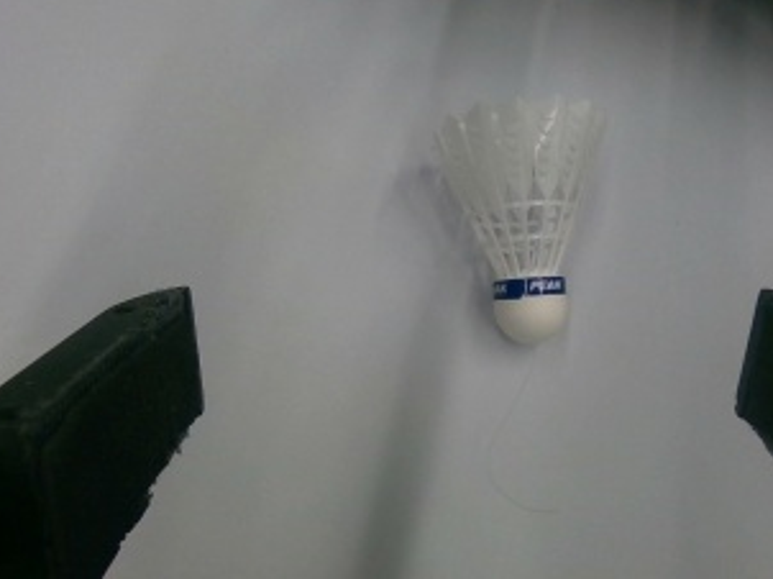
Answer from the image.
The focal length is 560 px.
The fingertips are 3.6 inches off the work surface.
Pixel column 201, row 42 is 0.0 inches above the work surface.
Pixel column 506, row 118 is 2.1 inches above the work surface.
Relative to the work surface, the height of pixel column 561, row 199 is 1.6 inches.
